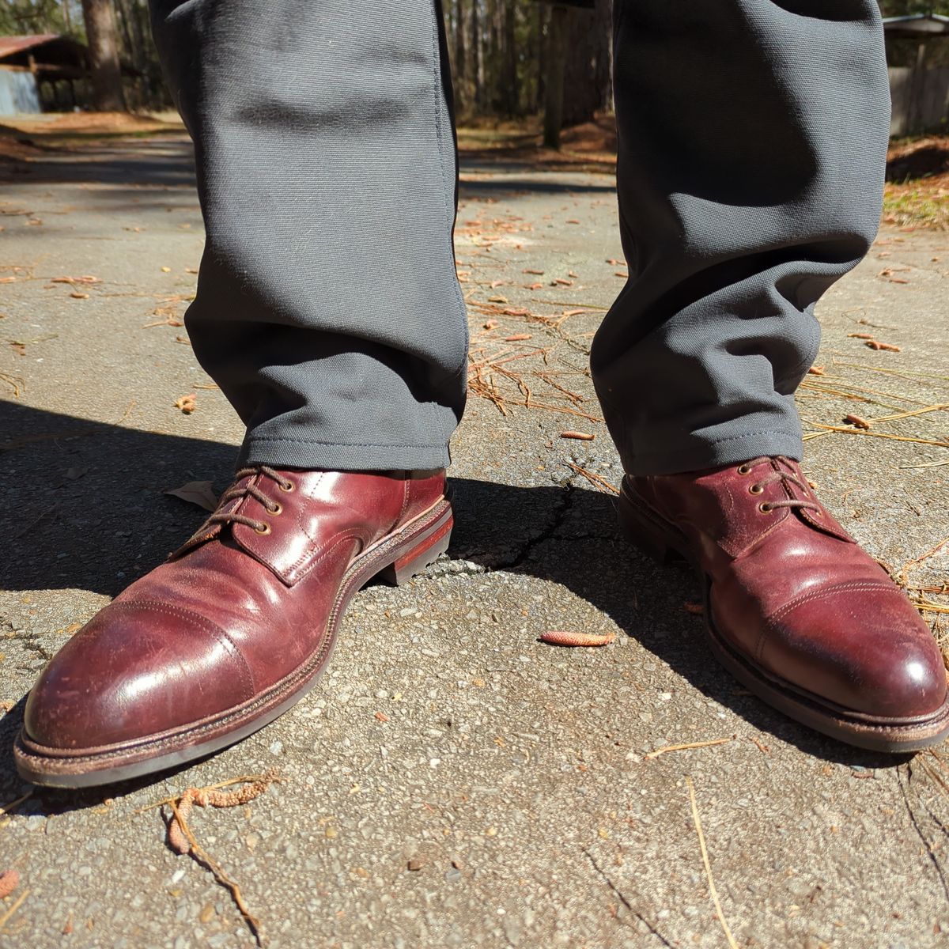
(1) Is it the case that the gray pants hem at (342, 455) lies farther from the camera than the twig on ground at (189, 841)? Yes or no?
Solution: Yes
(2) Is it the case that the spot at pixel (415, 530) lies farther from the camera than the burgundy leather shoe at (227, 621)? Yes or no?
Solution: Yes
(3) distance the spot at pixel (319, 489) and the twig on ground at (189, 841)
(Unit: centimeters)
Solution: About 22.6 cm
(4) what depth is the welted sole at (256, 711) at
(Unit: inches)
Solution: About 27.1 in
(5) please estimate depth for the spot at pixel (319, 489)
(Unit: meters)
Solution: About 0.765 m
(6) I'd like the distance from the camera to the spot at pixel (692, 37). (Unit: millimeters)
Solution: About 745 mm
